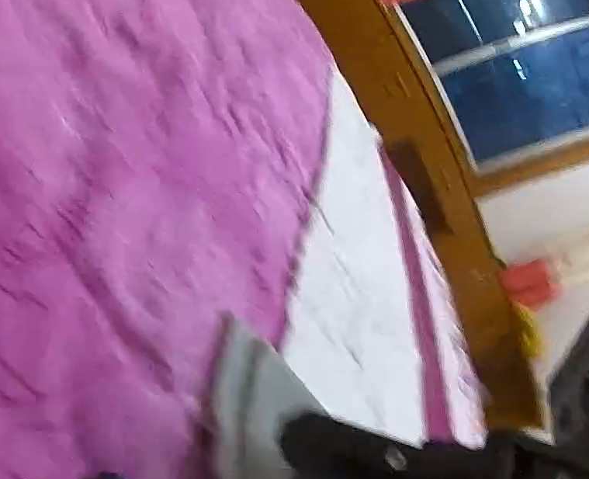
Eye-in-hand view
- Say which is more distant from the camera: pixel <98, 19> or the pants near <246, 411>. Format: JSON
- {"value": "pixel <98, 19>"}
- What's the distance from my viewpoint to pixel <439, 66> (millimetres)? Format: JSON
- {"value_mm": 2648}
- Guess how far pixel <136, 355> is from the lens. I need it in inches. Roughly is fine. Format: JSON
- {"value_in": 5}
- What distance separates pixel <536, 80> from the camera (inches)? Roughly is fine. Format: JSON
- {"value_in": 102}
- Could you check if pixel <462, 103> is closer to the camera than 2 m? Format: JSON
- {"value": false}
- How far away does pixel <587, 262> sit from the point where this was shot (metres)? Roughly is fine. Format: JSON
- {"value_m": 2.68}
